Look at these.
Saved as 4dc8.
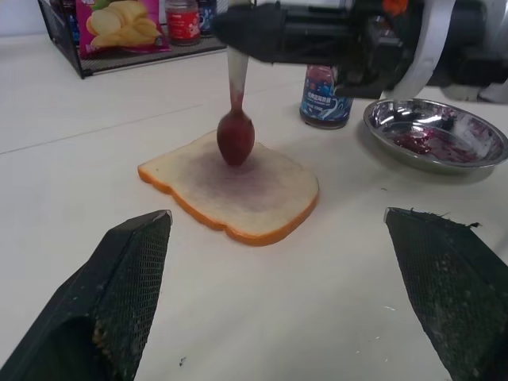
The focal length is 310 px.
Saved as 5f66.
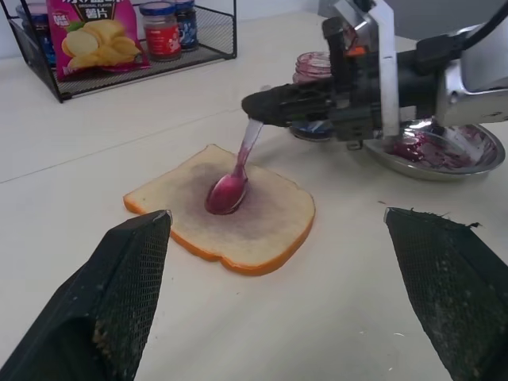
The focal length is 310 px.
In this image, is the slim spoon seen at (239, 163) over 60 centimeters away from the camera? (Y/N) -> N
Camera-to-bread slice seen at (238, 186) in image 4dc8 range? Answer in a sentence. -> The depth is 25.4 centimeters.
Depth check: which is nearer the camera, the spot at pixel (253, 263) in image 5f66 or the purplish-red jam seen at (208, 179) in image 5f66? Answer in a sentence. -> The spot at pixel (253, 263) in image 5f66 is closer.
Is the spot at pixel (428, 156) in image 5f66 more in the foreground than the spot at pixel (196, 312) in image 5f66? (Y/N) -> N
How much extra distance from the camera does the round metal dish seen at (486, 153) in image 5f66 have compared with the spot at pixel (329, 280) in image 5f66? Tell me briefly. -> Roughly 8.8 centimeters farther from the camera.
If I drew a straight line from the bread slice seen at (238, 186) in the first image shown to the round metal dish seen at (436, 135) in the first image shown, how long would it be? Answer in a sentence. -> That's roughly 24.6 centimeters.
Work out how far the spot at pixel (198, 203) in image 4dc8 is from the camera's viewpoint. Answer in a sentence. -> It's 23.7 centimeters away.
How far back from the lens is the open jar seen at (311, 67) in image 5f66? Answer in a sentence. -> The camera is 30.9 centimeters from the open jar seen at (311, 67) in image 5f66.
